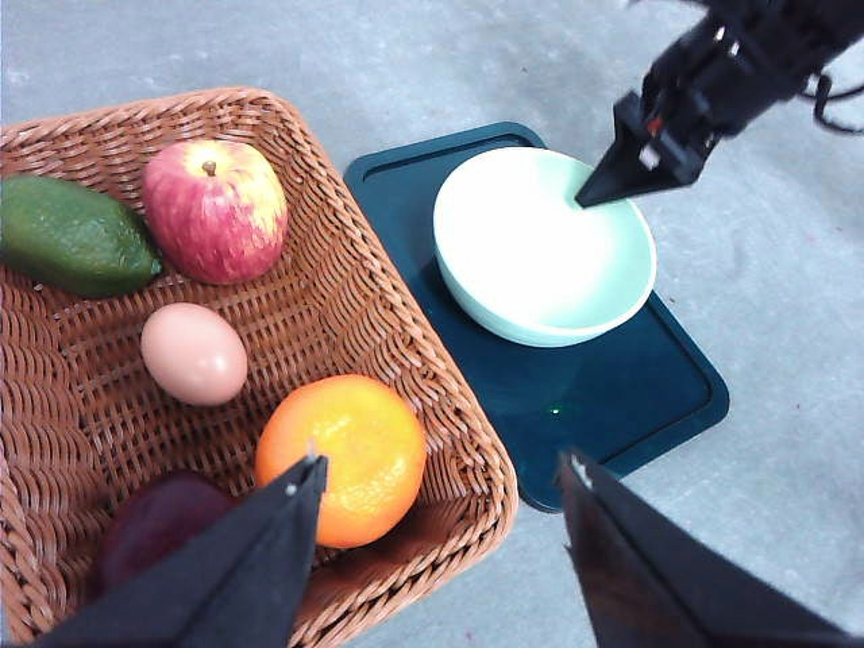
(1) The arm must reach the pale pinkish egg at 193,351, starting from the orange fruit at 358,424; which direction across the image is that, left or right?
Solution: left
(2) If each half of the frame held a separate inventory, which half's inventory, right or left, would be missing the apple at 213,196?
Solution: right
(3) A tray lid slides in from the camera's right side. Which is hidden first: the pale pinkish egg at 193,351 or the orange fruit at 358,424?
Solution: the orange fruit
(4) If y coordinates were measured upward from the bottom edge of the photo, which of the pale pinkish egg at 193,351 or the apple at 213,196 would have the larger y?
Solution: the apple
